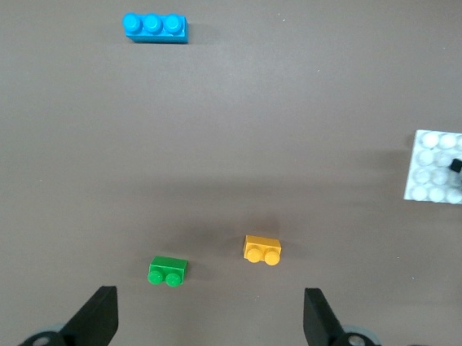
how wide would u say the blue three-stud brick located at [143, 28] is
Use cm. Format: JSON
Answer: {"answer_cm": 4.5}
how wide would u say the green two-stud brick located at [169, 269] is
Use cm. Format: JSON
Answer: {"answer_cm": 6.4}
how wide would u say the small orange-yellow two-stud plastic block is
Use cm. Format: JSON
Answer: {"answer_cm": 4.3}
